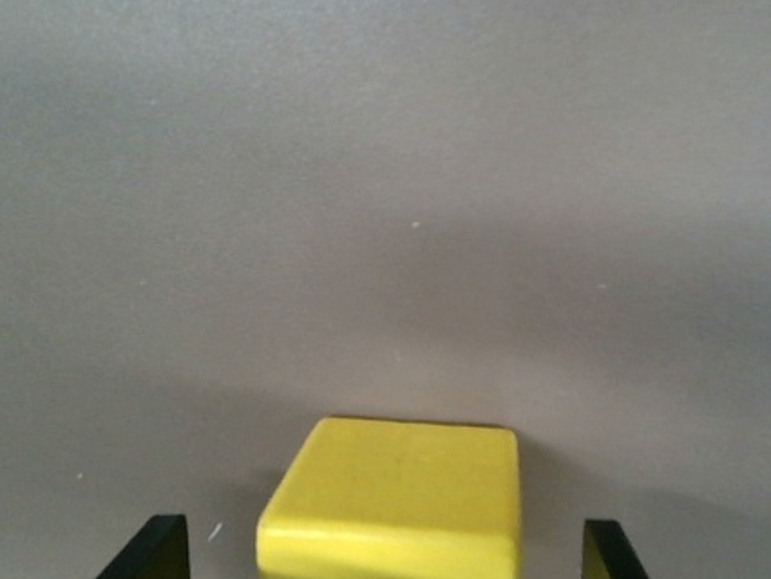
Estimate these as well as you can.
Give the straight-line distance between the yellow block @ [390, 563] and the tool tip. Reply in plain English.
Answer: Straight-line range from the fingertips to the yellow block @ [390, 563]: 0.036 m.
